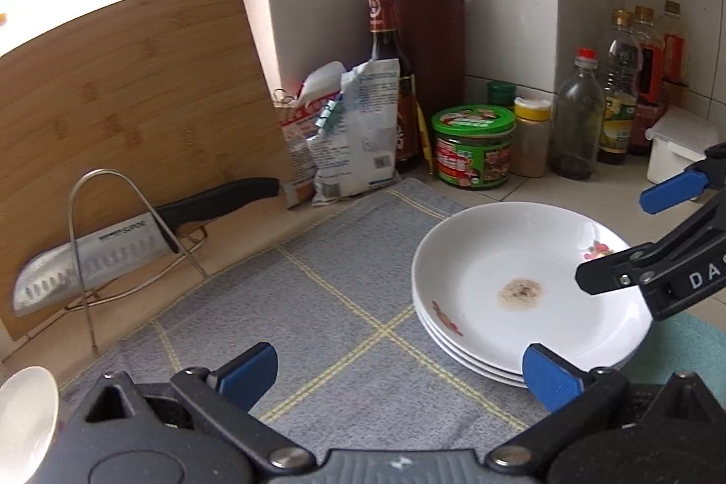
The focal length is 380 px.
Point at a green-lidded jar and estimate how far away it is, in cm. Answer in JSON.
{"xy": [474, 135], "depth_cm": 39.7}
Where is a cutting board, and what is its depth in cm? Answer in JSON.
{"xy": [150, 87], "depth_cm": 26.7}
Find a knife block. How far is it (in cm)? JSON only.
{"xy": [429, 23], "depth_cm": 41.7}
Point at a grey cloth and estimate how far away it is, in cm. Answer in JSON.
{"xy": [364, 377], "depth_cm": 25.0}
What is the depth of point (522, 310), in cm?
26.5
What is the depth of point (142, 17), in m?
0.241
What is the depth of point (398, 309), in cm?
29.7
